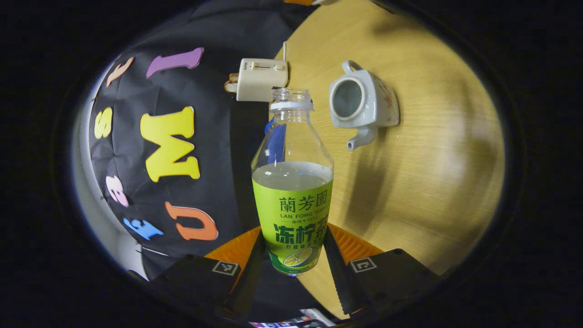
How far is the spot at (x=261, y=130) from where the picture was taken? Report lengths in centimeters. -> 56.8
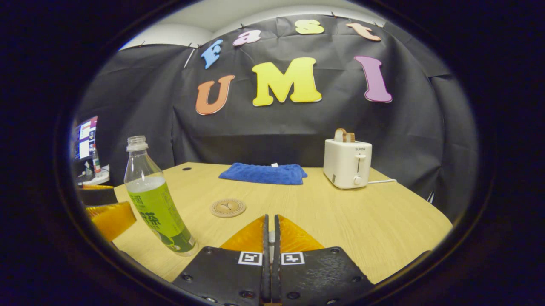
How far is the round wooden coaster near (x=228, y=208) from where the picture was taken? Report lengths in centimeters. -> 32.0
